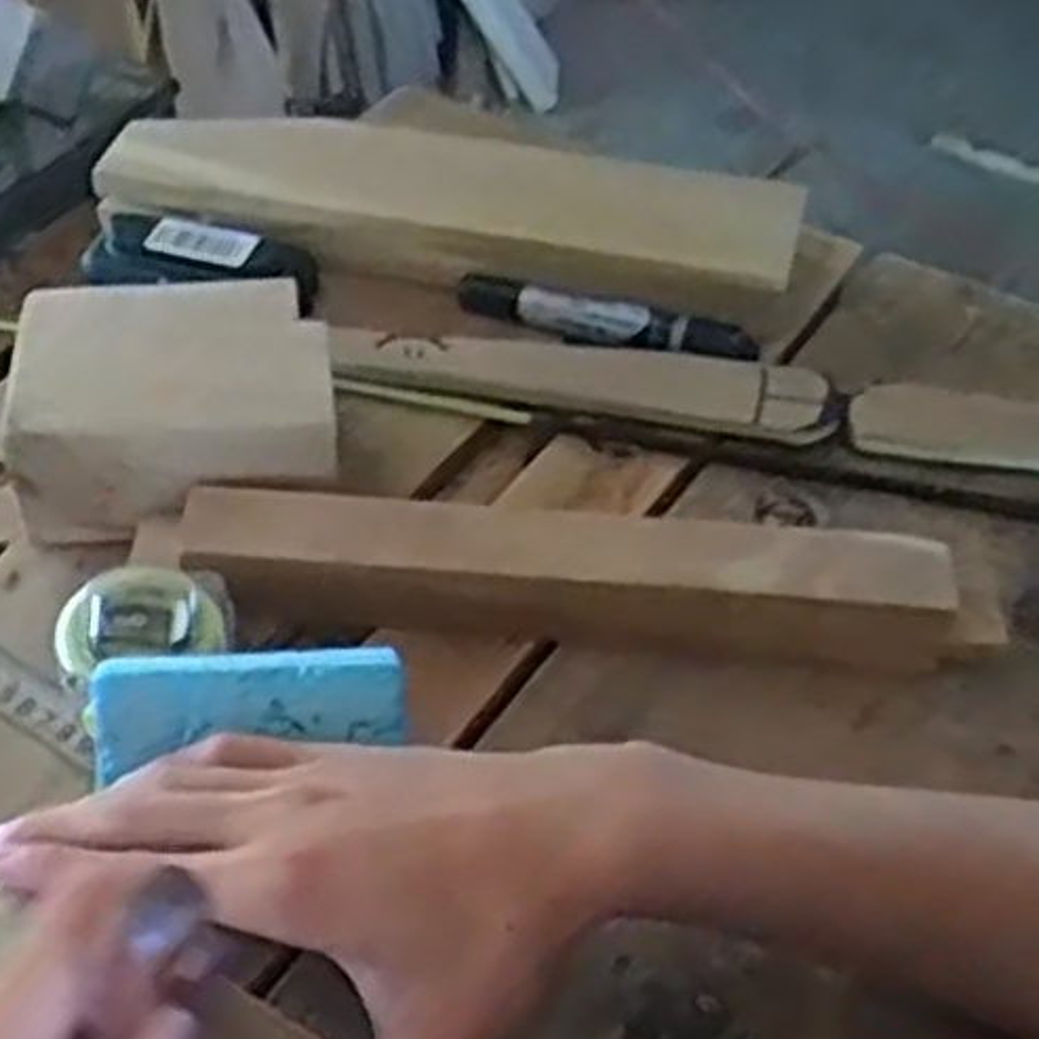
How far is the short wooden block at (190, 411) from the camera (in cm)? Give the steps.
Opposite edges: (1, 411), (337, 411)
True span across the view ≈ 13.5 cm
Span in pixels = 337 - 1 = 336 px
Focal length ≈ 1450 px
Distance = focal length · true span / span in pixels = 1450 · 13.5 / 336 = 58.3 cm
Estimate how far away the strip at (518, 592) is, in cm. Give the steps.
Opposite edges: (178, 546), (957, 608)
True span across the view ≈ 29.2 cm
Span in pixels = √((957 - 178)² + (608 - 546)²) = 781 px
Distance = focal length · true span / span in pixels = 1450 · 29.2 / 781 = 54.2 cm
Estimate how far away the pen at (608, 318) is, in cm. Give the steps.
Opposite edges: (457, 295), (760, 352)
True span across the view ≈ 13.9 cm
Span in pixels = √((760 - 457)² + (352 - 295)²) = 308 px
Distance = focal length · true span / span in pixels = 1450 · 13.9 / 308 = 65.4 cm
